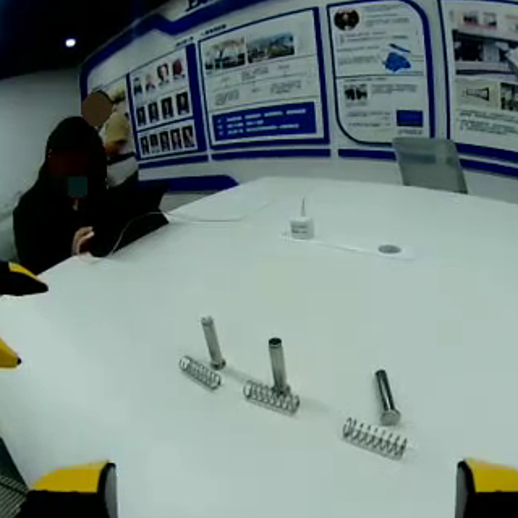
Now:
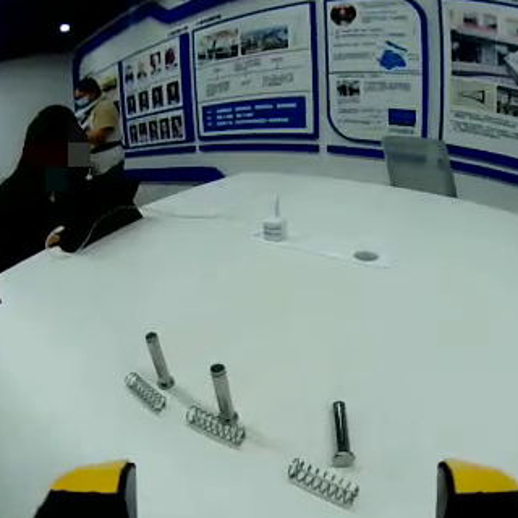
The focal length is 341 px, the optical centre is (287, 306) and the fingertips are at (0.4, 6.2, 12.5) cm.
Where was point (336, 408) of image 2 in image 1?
[378, 376]
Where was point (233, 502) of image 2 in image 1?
[293, 461]
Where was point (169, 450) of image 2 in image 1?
[226, 422]
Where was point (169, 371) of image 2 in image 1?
[221, 353]
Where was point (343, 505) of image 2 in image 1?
[394, 458]
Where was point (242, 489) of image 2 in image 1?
[296, 451]
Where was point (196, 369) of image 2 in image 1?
[250, 347]
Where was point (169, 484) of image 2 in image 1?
[225, 452]
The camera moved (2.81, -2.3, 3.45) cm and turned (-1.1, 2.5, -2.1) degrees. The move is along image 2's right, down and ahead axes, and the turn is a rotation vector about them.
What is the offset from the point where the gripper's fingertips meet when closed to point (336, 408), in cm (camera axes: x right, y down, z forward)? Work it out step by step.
In image 1: (378, 376)
Lens distortion: small
With the camera's turn undone = (378, 376) rotated by (1.1, -2.5, 2.1) degrees = (359, 371)
Parallax in y = 371 − 408 = -37 px
Pixels from centre = 371 − 306 = 65 px
Depth = (focal length × move down − pixels from centre × move ahead) ÷ parallax = (341 × (-2.3) − 65 × 3.45) ÷ (-37) = (-784.3 − 224.25) ÷ (-37) = -1008.55 ÷ (-37) = 27.3 cm
Right of the camera ≈ 4.1 cm
Down from the camera ≈ 8.5 cm
From the fingertips = (right, down, depth) − fingertips = (4.1, 8.5, 27.3) − (0.4, 6.2, 12.5) = (3.7, 2.3, 14.8) cm
Between the fingers? no
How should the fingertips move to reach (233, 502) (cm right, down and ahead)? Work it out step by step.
In image 1: (293, 461)
Lens distortion: too large to triangulate
Depth by eye ≈ 20.6 cm
Right of the camera ≈ -3.7 cm
Down from the camera ≈ 13.6 cm
From the fingertips = (right, down, depth) − fingertips = (-3.7, 13.6, 20.6) − (0.4, 6.2, 12.5) = (-4.1, 7.4, 8.1) cm
Between the fingers? no
